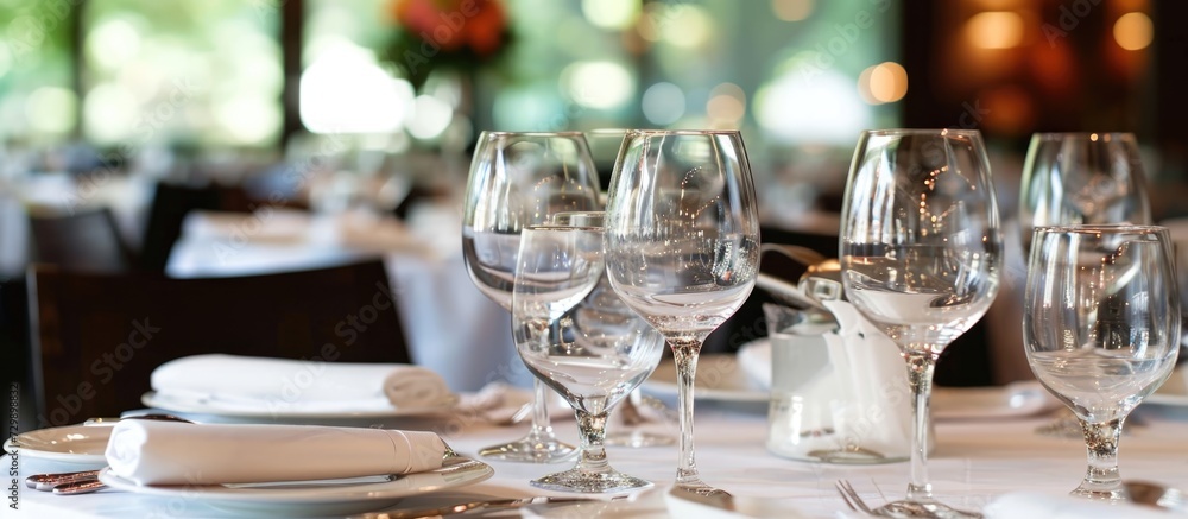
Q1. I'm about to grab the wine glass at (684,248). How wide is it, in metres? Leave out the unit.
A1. 0.10

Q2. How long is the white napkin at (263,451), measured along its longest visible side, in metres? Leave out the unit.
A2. 0.21

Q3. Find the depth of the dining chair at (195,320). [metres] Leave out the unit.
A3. 2.03

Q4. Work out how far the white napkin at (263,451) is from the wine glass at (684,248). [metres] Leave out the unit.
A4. 0.30

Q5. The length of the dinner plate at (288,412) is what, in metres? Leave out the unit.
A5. 0.24

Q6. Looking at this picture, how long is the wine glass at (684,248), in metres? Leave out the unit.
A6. 0.24

